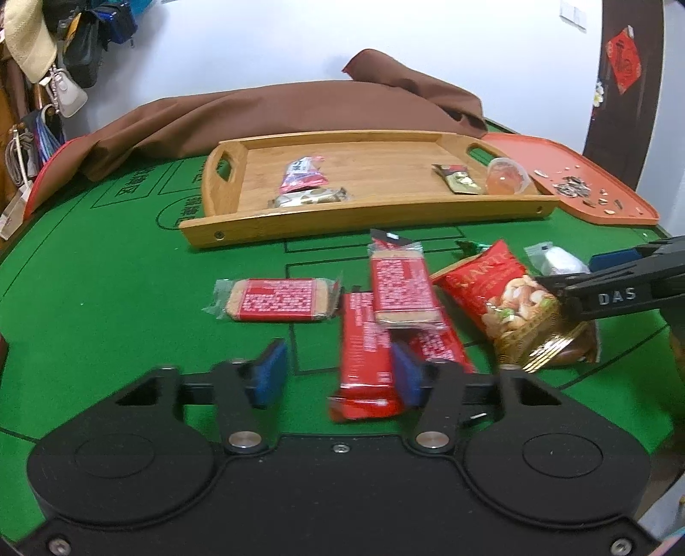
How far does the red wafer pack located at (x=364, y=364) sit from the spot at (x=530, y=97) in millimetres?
1326 mm
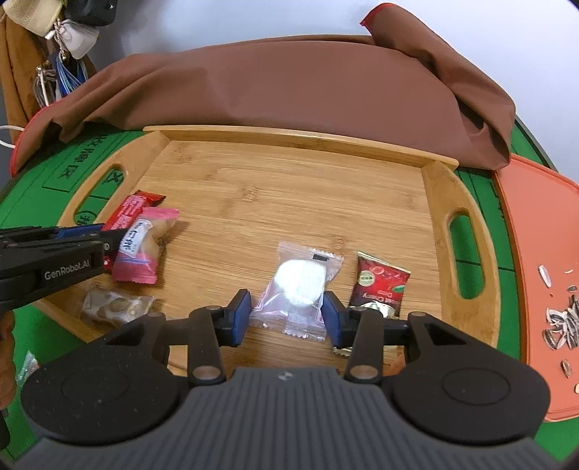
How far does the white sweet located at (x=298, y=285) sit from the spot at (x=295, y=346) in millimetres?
41 mm
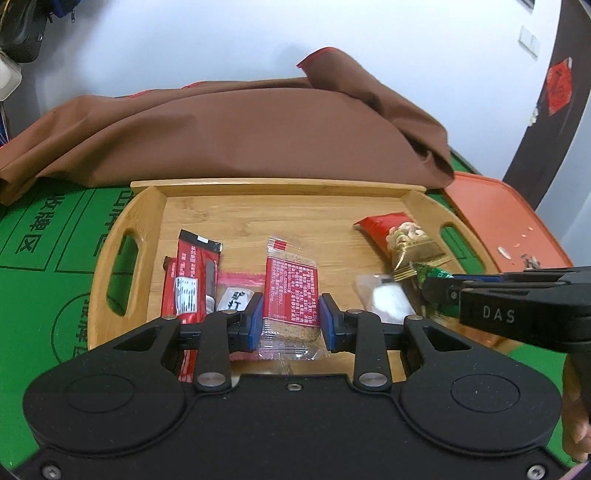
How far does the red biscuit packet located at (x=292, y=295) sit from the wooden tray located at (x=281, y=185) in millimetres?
173 mm
